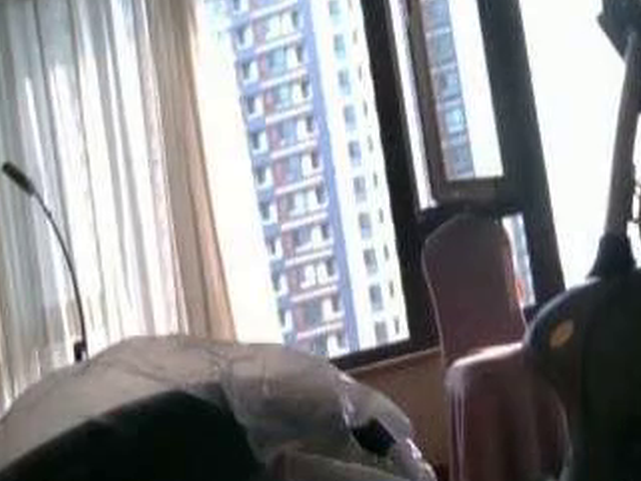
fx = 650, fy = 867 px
- How much distance separates the camera from pixel (214, 150)?
[A] 9.7 feet
[B] 5.6 feet
- A
- What is the depth value of pixel (256, 84)?
[A] 2.4 feet
[B] 5.0 feet
[C] 10.4 feet
[D] 1.2 feet
- C
- pixel (458, 246) or pixel (254, 66) nearer to camera
[A] pixel (458, 246)
[B] pixel (254, 66)
- A
- Not the pixel distance, the real one: how far is pixel (544, 188) from pixel (254, 66)?
[A] 15.5 feet
[B] 4.6 feet
[C] 28.3 feet
[D] 8.5 feet
- B
- Estimate the camera's range to pixel (544, 188).
[A] 2.5 feet
[B] 9.3 feet
[C] 4.8 feet
[D] 17.9 feet
- B
- How far from pixel (80, 328) is pixel (44, 12)?
[A] 1.7 feet
[B] 0.8 feet
[C] 3.7 feet
- C
- How far off is pixel (44, 12) from whoever took this picture?
[A] 10.5 feet
[B] 6.8 feet
[C] 16.1 feet
- A
